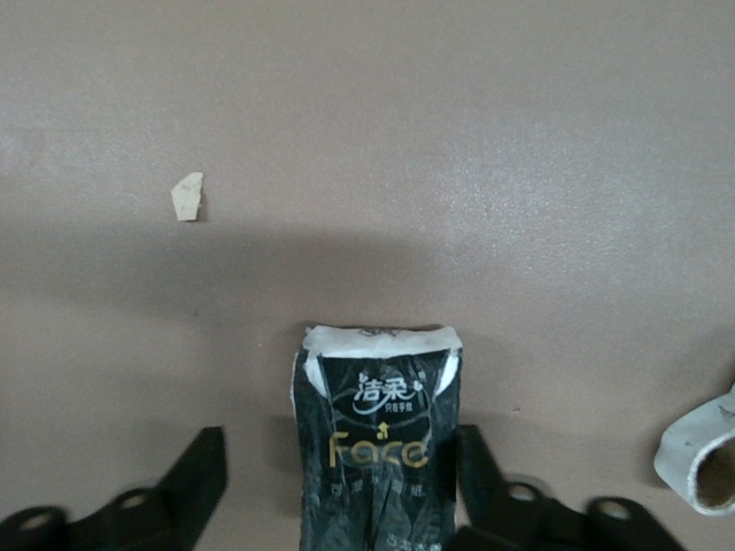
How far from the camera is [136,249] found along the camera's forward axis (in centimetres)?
16.2

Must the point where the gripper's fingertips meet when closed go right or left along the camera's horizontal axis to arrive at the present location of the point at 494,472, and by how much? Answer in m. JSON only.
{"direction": "right", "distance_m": 0.044}

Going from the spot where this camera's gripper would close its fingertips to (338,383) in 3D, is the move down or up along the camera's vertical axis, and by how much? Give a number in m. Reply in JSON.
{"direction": "up", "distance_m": 0.029}

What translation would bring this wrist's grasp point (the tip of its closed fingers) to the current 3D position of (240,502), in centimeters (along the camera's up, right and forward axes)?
(-2.6, -3.9, 0.4)

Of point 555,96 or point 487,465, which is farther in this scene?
point 555,96

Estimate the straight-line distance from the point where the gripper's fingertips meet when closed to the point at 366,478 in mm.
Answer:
36

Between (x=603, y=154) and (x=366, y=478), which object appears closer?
(x=366, y=478)

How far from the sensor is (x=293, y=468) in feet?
0.547

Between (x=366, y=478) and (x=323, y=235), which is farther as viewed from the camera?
(x=323, y=235)

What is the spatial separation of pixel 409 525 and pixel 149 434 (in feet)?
0.338

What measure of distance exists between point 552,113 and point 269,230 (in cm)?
10.7

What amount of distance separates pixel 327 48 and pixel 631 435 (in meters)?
0.176

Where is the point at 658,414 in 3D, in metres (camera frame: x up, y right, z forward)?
(-0.050, 0.104, 0.160)

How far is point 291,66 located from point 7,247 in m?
0.125

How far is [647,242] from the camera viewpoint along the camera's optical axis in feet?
0.507

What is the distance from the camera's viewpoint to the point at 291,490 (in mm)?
167

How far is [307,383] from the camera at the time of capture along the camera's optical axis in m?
0.129

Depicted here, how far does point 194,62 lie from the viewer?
15.6 centimetres

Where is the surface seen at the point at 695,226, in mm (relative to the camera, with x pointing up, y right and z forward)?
(18, 113, 154)

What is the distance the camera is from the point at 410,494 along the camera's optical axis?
0.426 ft

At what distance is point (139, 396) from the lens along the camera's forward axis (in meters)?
0.167

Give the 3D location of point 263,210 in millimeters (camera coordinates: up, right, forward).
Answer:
(24, -38, 159)

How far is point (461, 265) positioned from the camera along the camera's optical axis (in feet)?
0.519

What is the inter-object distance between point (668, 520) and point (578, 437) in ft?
0.152

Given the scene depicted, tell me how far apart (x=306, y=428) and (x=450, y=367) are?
46 millimetres
